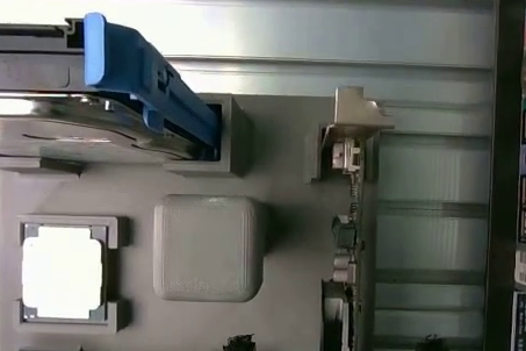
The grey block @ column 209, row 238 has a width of 2.9 cm.
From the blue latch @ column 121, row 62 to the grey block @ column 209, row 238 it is 4.8 cm.
